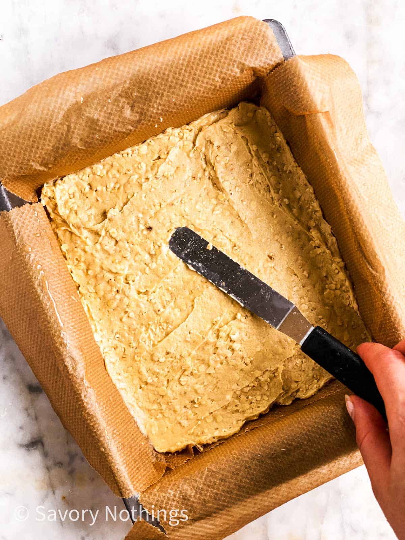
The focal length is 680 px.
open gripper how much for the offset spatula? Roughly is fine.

Close to 22 mm.

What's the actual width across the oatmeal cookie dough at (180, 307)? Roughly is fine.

I'd put it at 195 mm.

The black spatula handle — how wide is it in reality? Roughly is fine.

Around 22 mm, I'd say.

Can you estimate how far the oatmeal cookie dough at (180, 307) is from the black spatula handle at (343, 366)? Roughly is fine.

Estimated: 127 mm.

